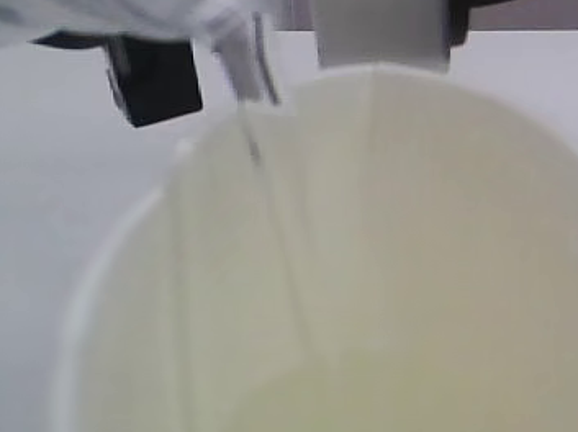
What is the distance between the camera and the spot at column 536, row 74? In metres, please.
~0.456 metres

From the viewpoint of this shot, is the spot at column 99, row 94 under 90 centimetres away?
yes

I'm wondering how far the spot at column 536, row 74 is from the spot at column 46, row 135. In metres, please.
~0.271 metres

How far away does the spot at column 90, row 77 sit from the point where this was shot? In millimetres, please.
~500 millimetres

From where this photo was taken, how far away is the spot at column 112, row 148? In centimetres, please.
~41.8 centimetres

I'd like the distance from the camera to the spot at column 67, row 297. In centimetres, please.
~31.2 centimetres

